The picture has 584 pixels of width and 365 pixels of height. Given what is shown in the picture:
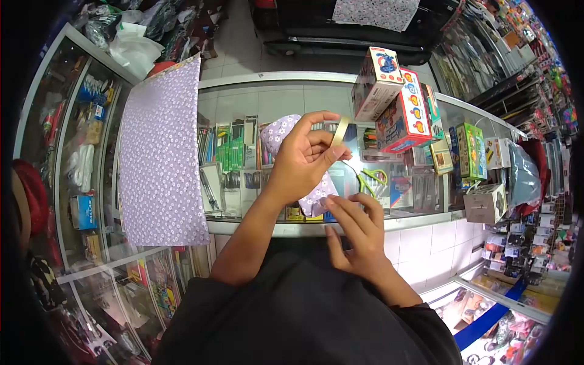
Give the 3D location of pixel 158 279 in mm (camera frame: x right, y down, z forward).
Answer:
(-813, 582, 736)

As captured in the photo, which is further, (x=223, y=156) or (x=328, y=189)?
(x=223, y=156)

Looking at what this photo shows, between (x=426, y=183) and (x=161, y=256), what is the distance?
1296 millimetres

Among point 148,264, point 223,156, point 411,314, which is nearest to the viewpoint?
point 411,314

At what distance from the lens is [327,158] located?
254 millimetres

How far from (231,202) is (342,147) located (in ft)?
1.38

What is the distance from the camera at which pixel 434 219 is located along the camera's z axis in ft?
1.21

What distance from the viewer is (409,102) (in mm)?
260

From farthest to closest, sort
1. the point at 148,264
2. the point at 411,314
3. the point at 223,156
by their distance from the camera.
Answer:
the point at 148,264, the point at 223,156, the point at 411,314

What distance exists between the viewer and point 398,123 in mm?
282

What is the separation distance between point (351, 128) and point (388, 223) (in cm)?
34.2

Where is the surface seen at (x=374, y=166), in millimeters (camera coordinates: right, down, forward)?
(249, -42, 579)

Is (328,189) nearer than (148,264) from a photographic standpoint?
Yes

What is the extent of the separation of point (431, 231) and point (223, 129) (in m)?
1.86

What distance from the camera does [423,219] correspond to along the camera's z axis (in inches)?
14.46

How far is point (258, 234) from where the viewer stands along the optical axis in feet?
0.96

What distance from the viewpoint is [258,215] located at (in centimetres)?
27.5

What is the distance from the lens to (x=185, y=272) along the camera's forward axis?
3.725 ft

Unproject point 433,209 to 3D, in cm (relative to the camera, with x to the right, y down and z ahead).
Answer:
(50.7, 11.4, 56.6)

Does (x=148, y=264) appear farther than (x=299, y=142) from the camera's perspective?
Yes

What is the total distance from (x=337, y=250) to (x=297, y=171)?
5.18 inches

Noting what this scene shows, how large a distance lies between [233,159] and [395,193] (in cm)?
54.6

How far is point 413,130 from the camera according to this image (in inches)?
10.04
